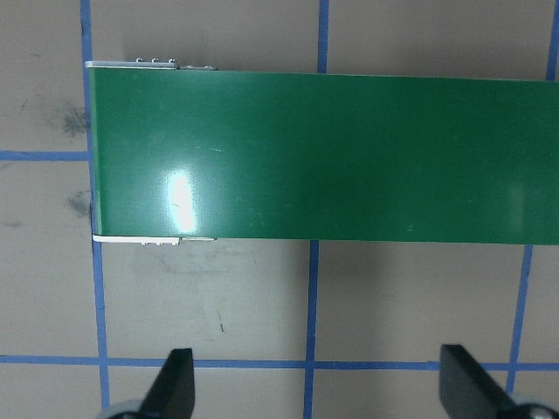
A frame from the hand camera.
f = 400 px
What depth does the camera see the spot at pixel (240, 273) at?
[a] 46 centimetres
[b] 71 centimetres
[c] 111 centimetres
[a]

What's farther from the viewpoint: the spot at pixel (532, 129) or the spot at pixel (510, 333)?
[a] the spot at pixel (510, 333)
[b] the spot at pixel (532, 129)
[a]

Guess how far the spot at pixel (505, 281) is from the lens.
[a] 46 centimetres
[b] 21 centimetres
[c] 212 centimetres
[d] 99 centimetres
[a]

